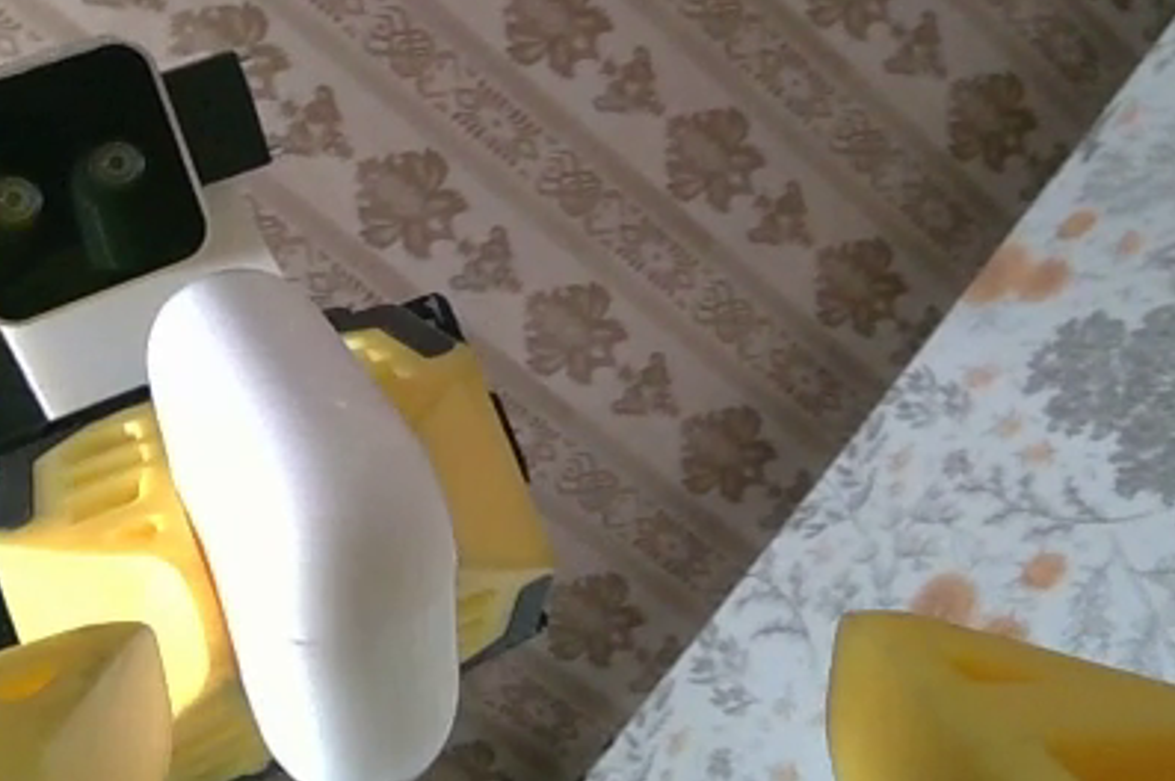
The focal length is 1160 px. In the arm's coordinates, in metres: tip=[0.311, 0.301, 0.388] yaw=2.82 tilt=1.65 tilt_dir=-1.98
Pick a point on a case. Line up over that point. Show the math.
Case: at (306, 531)
Where the gripper would land: below the image
Error right in the image ≈ -0.008 m
Error up in the image ≈ 0.013 m
Image right, in the arm's axes = (cos(yaw), sin(yaw)) = (cos(2.82), sin(2.82)) = (-0.949, 0.316)
Image up, in the arm's axes = (-sin(yaw), cos(yaw)) = (-0.316, -0.949)
Move = error right · image right + error up · image up = -0.008 · (-0.949, 0.316) + 0.013 · (-0.316, -0.949) = (0.003, -0.015) m
New position = tip + move = (0.311, 0.301) + (0.003, -0.015) = (0.314, 0.286) m
Length of the move = √(0.003² + (-0.015)²) = 0.015 m
Lined up already (within 0.02 m)? 0.015 < 0.02, so yes
